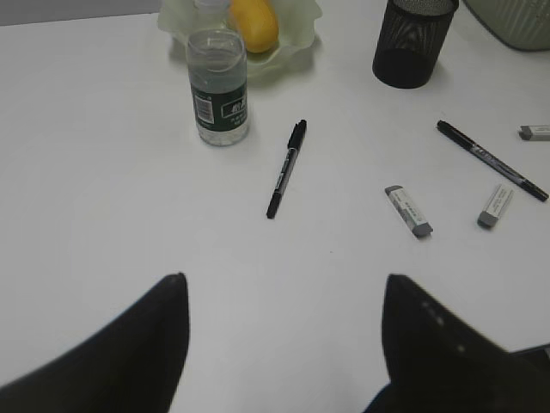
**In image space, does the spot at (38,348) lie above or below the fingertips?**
below

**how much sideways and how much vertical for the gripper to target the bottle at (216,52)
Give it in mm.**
left: 58 millimetres, up: 53 millimetres

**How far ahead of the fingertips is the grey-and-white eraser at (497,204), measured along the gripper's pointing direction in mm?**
293 millimetres

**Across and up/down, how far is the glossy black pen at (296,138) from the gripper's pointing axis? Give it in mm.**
right: 20 millimetres, down: 41 millimetres

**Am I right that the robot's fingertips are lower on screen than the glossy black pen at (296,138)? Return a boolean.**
true

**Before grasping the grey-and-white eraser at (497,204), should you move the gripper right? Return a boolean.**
true

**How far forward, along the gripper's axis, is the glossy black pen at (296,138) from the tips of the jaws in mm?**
365 millimetres

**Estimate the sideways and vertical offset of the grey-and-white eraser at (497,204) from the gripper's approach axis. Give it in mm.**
right: 217 millimetres, down: 91 millimetres

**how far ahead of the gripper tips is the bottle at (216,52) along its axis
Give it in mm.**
309 millimetres

